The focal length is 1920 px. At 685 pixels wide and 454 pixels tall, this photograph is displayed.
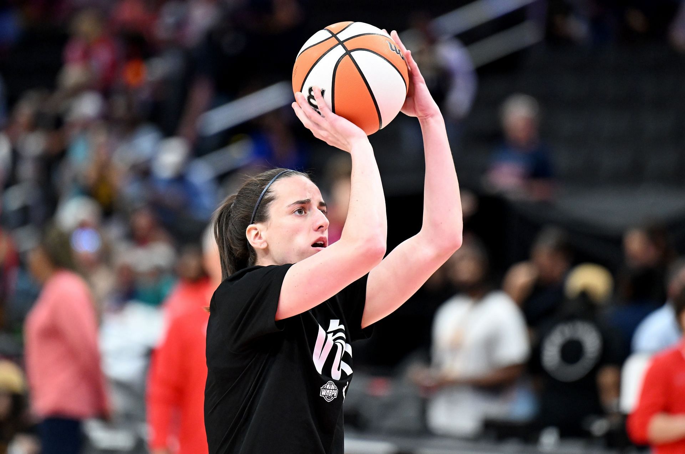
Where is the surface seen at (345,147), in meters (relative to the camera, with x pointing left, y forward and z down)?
(-0.01, 5.39, -0.22)

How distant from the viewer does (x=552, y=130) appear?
2237cm

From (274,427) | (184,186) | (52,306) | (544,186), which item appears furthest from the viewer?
(184,186)

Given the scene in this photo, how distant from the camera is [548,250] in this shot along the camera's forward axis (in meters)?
14.9

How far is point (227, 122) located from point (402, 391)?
35.9 ft

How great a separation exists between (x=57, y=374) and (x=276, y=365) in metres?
7.54

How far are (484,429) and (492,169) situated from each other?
6.55 m

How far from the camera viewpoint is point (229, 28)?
2469cm

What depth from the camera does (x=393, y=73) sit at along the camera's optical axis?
5.66 metres

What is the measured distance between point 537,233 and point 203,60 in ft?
27.8

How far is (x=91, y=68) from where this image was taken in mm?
27812

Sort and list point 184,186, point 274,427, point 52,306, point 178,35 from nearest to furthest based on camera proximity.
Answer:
point 274,427 → point 52,306 → point 184,186 → point 178,35

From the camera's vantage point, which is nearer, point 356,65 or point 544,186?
point 356,65

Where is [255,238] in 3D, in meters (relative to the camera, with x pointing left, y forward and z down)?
(0.25, 5.52, 0.03)

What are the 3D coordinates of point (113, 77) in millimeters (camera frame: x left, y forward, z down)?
(3282, 27562, -2135)

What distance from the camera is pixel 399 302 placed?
5.66 metres

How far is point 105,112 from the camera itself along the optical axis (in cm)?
2623

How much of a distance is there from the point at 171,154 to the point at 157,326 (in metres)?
5.55

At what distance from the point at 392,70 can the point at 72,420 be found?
727cm

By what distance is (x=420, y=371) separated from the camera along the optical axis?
14.4 meters

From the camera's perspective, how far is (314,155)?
79.7ft

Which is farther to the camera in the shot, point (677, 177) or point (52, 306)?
point (677, 177)

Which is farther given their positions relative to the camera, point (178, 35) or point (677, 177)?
point (178, 35)
